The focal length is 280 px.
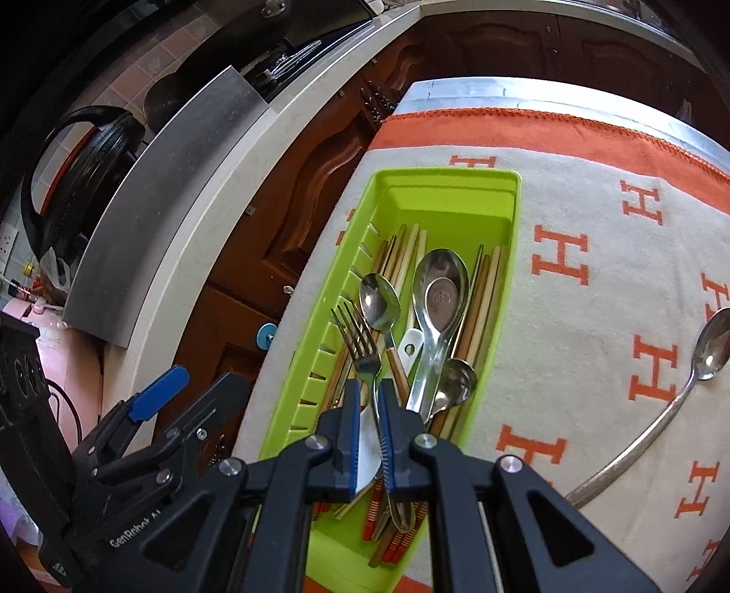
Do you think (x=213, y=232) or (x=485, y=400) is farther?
(x=213, y=232)

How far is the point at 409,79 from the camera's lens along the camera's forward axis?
0.45 m

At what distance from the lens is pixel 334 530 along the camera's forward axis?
16.2cm

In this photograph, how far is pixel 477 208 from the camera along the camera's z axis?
19.8cm

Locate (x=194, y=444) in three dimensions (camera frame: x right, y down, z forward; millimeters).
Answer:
(-71, 54, 90)

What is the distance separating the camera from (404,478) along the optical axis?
68mm

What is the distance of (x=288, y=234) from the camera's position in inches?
13.71

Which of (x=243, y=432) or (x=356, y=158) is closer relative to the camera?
(x=243, y=432)

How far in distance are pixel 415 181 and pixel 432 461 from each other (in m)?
0.20

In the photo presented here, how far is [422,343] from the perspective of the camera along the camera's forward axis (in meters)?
0.18

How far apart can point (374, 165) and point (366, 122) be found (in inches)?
7.64

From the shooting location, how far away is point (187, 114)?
0.658 ft

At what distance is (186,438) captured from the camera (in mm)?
88

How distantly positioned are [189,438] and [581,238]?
10.64 inches

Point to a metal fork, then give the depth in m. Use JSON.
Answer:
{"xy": [361, 347], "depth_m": 0.198}

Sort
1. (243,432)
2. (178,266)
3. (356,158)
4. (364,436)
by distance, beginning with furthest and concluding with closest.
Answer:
(356,158) → (243,432) → (178,266) → (364,436)

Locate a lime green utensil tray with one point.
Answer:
[513, 218]

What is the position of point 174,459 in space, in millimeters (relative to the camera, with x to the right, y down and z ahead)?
(-74, 56, 77)

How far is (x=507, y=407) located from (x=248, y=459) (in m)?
0.22
